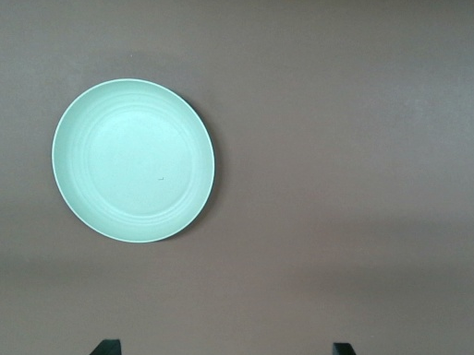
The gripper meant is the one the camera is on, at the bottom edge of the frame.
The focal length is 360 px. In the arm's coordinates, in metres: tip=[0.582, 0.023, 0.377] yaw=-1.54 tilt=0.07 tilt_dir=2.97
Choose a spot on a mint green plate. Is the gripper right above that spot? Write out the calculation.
Mint green plate: at (133, 161)
Where the gripper would land: (247, 213)
Gap right in the image ~ -0.163 m
Gap up in the image ~ 0.077 m
Image right, in the arm's axes = (cos(yaw), sin(yaw)) = (cos(-1.54), sin(-1.54)) = (0.031, -1.000)
Image up, in the arm's axes = (-sin(yaw), cos(yaw)) = (1.000, 0.031)
Move = gap right * image right + gap up * image up = -0.163 * (0.031, -1.000) + 0.077 * (1.000, 0.031) = (0.072, 0.165) m
Target = tip + move = (0.582, 0.023) + (0.072, 0.165) = (0.654, 0.188) m
Length of the move = sqrt(0.072**2 + 0.165**2) = 0.180 m
Lined up (within 0.02 m)? 0.180 >= 0.02, so no
